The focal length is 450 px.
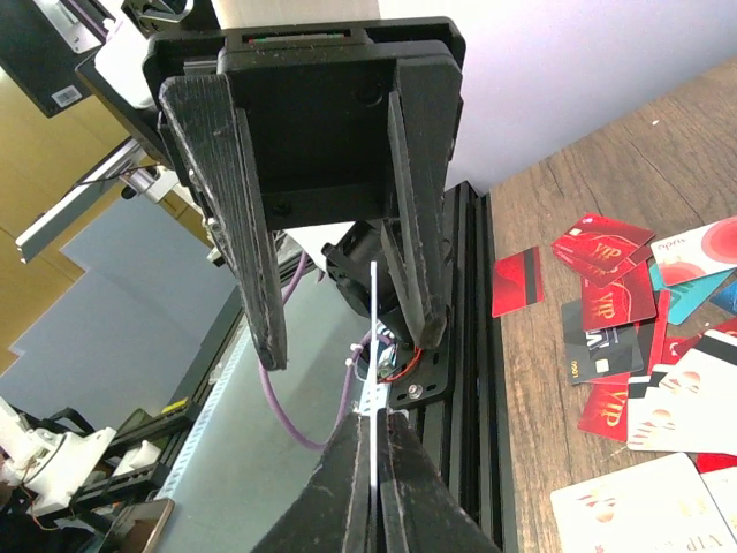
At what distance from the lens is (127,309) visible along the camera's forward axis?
10.885 ft

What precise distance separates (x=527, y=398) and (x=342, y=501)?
33.7 cm

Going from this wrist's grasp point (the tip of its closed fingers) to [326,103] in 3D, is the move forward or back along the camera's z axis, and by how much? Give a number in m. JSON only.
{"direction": "forward", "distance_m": 0.041}

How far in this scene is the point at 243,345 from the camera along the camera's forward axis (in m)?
0.842

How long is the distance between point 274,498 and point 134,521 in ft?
0.951

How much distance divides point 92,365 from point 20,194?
1229mm

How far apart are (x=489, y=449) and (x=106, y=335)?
3406 millimetres

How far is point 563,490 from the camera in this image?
0.293 metres

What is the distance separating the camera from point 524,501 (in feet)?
1.005

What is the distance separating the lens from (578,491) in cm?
28.7

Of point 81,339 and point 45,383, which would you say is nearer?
point 45,383

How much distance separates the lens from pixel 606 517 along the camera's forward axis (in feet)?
0.876

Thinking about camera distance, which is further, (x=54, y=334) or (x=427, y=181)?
(x=54, y=334)

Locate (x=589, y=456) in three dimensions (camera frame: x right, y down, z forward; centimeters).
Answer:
(14.9, 12.1, 29.9)

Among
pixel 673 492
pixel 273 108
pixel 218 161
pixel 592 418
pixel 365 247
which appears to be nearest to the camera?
pixel 218 161

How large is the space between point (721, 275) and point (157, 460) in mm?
787

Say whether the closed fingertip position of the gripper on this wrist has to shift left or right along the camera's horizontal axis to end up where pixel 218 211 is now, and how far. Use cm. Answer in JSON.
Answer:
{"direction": "left", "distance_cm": 3.8}

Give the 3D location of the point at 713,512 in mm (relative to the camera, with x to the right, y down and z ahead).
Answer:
(185, 125, 237)

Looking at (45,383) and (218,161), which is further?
(45,383)

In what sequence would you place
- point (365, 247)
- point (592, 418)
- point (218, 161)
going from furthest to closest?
point (365, 247) > point (592, 418) > point (218, 161)

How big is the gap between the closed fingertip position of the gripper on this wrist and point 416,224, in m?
0.053

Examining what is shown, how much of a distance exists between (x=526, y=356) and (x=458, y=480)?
121 mm

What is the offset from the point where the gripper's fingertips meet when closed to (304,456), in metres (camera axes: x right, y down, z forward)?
(-0.070, 0.165, 0.399)

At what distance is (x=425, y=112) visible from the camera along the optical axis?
12.3cm

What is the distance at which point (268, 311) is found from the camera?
105 millimetres

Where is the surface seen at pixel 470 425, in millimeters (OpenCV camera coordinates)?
(90, 128, 385)

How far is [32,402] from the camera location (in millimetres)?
2706
